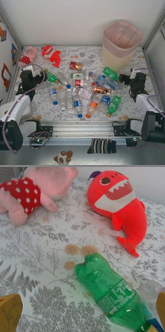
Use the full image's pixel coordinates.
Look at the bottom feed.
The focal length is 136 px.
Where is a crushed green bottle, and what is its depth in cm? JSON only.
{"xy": [110, 297], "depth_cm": 19.7}
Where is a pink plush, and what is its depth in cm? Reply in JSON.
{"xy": [34, 189], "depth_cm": 29.5}
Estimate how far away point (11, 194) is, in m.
0.262
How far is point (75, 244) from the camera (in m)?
0.304
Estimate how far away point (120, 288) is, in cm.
20.2
